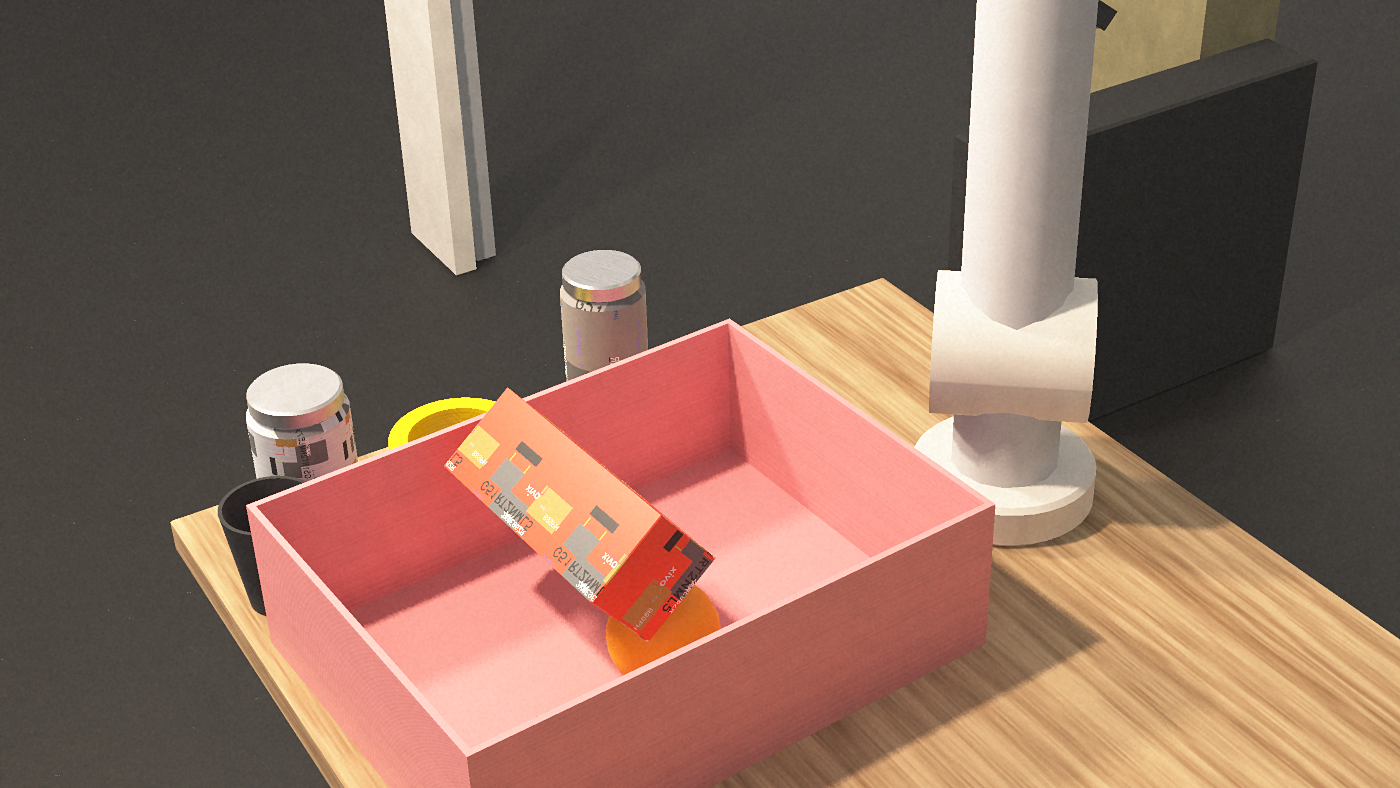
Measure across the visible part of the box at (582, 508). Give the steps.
Real size ≈ 7.1 cm
Edges: (542, 557), (612, 473)
Apparent size = √((612 − 542)² + (557 − 473)²) = 109 px
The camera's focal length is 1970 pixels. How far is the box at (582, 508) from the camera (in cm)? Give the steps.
Depth = focal length × real size / apparent size = 1970 × 7.1 / 109 = 128.3 cm
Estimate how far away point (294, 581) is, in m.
1.288
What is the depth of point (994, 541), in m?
1.456
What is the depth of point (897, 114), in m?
3.599
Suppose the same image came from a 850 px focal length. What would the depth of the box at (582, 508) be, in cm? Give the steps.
Depth = focal length × real size / apparent size = 850 × 7.1 / 109 = 55.4 cm
